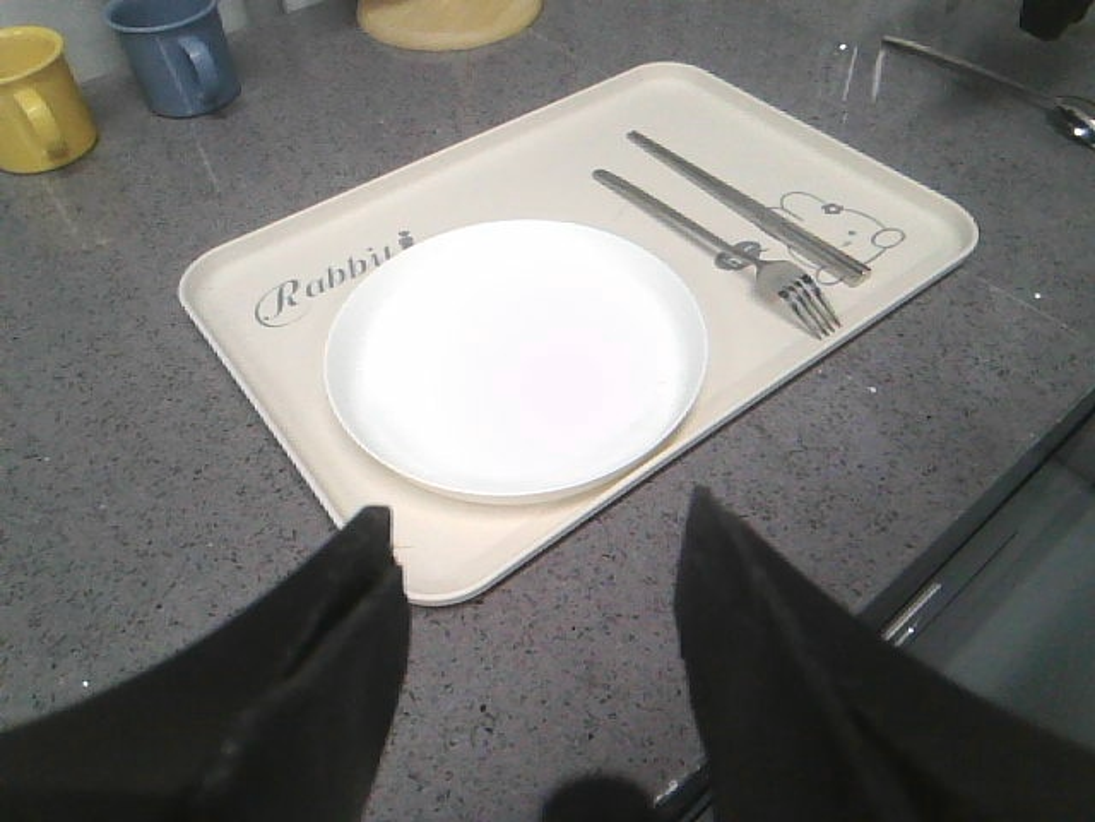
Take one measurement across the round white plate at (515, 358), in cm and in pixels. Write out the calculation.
Actual size ≈ 18.0 cm
Edges: (325, 361), (705, 361)
Apparent size = 705 − 325 = 380 px
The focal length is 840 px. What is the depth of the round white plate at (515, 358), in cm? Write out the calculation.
Distance from the camera = focal length × actual size ÷ apparent size = 840 × 18.0 ÷ 380 = 39.8 cm
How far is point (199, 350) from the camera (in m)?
0.434
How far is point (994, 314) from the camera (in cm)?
42.4
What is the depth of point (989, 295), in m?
0.434
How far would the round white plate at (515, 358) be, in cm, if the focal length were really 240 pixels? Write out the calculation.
Distance from the camera = focal length × actual size ÷ apparent size = 240 × 18.0 ÷ 380 = 11.4 cm
